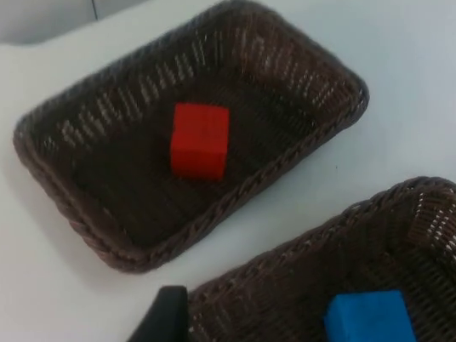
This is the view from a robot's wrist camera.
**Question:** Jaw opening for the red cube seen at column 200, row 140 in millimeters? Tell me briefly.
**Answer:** The red cube seen at column 200, row 140: about 49 millimetres.

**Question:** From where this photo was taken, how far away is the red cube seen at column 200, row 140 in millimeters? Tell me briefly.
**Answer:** The red cube seen at column 200, row 140 sits about 455 millimetres away.

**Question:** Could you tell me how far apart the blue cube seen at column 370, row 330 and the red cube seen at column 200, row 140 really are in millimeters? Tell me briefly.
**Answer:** Approximately 203 millimetres.

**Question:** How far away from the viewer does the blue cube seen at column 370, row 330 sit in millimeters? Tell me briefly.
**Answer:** Around 374 millimetres.

